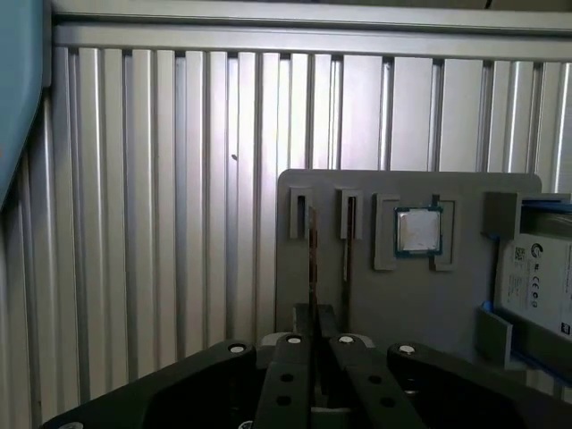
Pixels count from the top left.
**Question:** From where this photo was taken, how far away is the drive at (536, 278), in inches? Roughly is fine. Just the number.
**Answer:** 9

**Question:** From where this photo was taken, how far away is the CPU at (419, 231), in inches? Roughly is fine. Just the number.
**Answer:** 10

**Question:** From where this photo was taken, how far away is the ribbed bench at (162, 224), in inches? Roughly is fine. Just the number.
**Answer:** 11

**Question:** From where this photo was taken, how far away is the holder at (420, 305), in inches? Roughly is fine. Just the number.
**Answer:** 11

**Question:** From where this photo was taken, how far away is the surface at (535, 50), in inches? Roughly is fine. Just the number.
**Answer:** 11

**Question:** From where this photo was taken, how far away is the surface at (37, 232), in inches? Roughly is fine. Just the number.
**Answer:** 11

